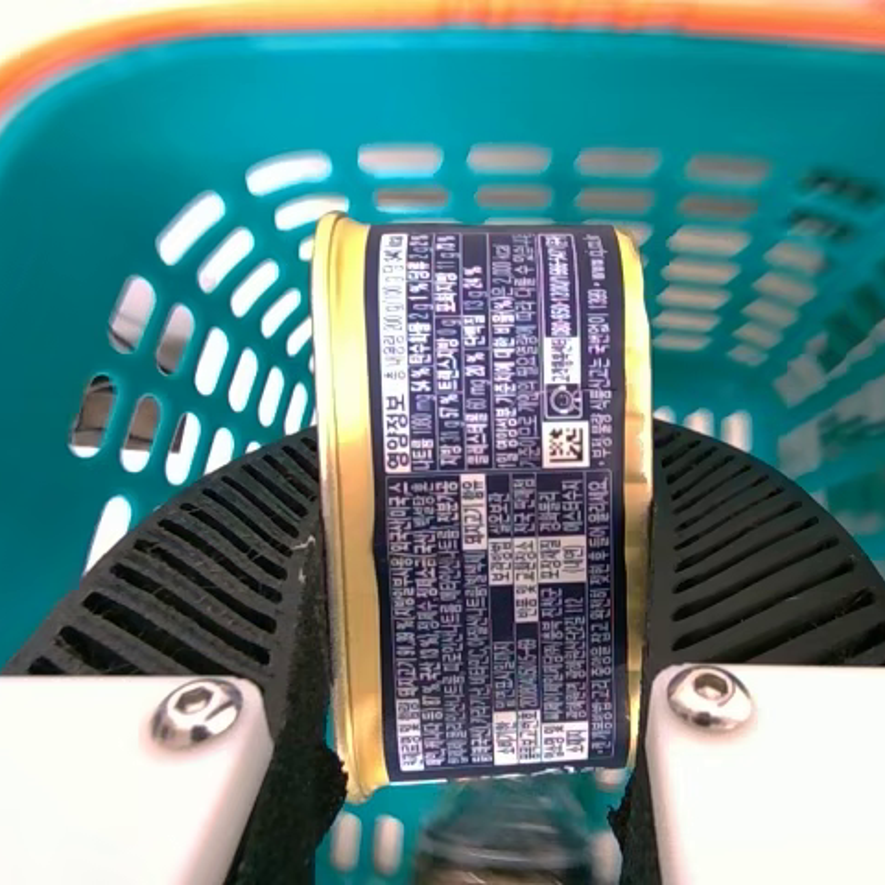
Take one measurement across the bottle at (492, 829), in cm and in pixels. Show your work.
Actual span ≈ 5.9 cm
Edge pixels: (423, 829), (587, 829)
Span in pixels = 587 − 423 = 164 px
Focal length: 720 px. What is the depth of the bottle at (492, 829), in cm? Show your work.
Depth = focal length × actual span / span in pixels = 720 × 5.9 / 164 = 25.9 cm
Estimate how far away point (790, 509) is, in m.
0.107
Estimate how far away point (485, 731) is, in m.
0.110
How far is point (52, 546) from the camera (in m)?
0.173
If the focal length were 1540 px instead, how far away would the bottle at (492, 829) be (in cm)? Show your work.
Depth = focal length × actual span / span in pixels = 1540 × 5.9 / 164 = 55.4 cm
